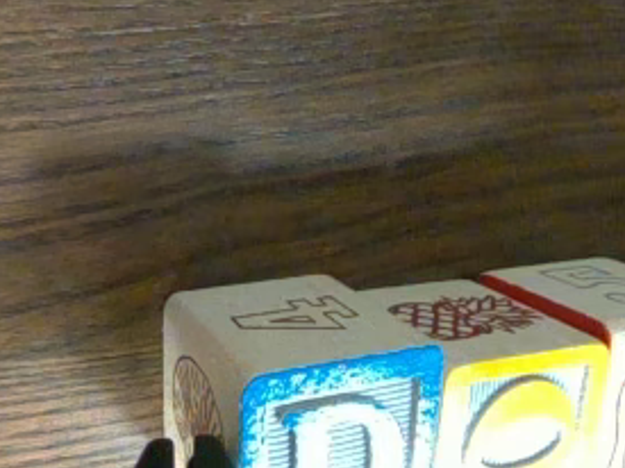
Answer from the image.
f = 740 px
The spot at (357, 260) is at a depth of 131 millimeters.
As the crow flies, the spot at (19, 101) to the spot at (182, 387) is 47 millimeters.
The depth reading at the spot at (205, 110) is 110 millimeters.
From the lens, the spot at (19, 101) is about 97 millimeters away.
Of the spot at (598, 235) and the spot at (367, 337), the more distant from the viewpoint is the spot at (598, 235).
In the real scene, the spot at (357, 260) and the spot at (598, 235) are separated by 56 millimeters, point to point.
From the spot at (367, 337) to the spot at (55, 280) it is 46 millimeters.
